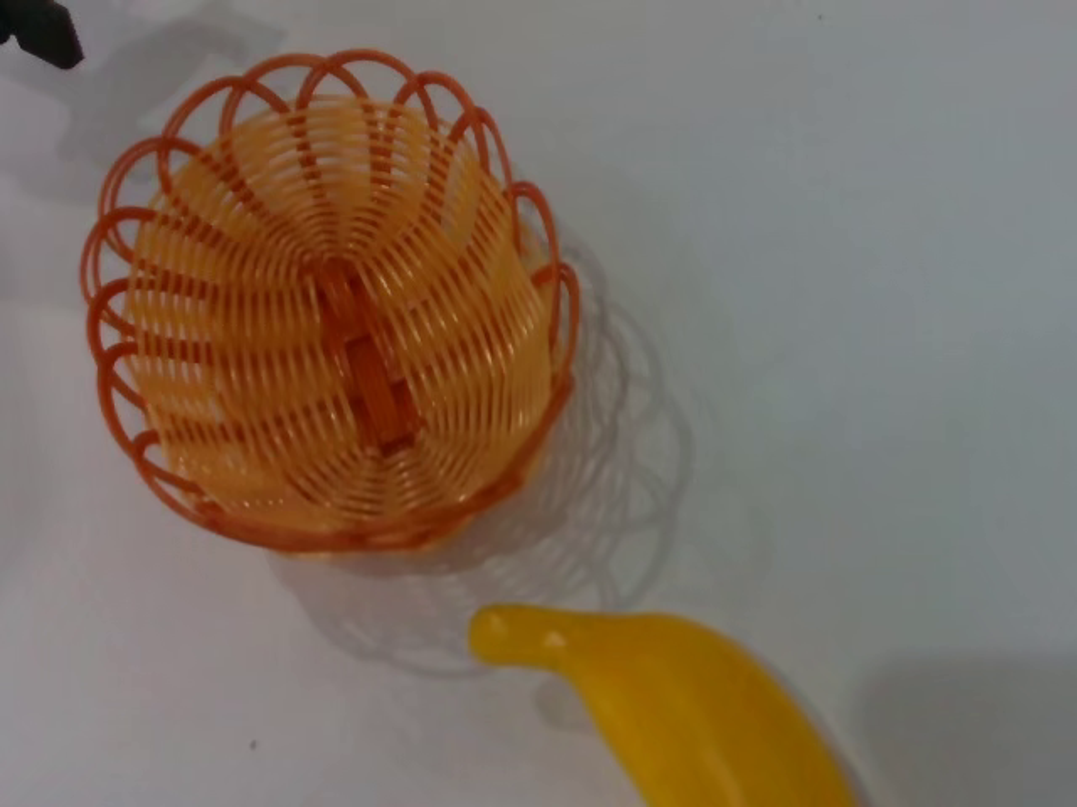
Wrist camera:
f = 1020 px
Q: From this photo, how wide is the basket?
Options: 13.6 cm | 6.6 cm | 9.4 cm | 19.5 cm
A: 13.6 cm
